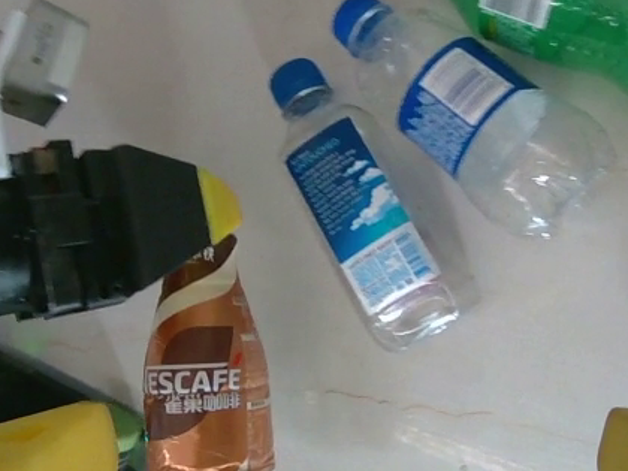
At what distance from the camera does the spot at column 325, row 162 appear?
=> 28.5 centimeters.
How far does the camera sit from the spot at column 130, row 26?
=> 43.7 centimeters.
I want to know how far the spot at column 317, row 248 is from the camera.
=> 34.7 centimeters.
